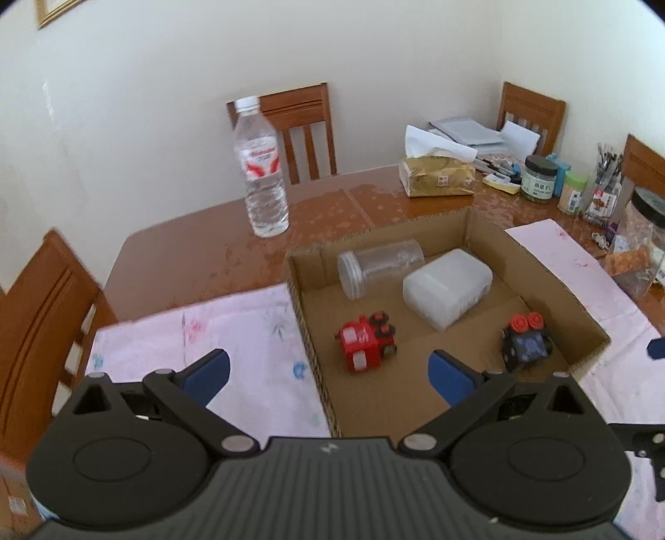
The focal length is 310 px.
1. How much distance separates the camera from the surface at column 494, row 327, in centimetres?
Around 29.0 centimetres.
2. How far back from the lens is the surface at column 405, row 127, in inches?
Approximately 49.3 inches.
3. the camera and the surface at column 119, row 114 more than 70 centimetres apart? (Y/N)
Y.
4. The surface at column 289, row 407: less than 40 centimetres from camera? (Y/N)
Y.
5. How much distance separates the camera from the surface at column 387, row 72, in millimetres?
Somewhere near 1069 millimetres.
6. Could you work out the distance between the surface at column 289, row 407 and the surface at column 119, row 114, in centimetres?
approx 123.4 centimetres
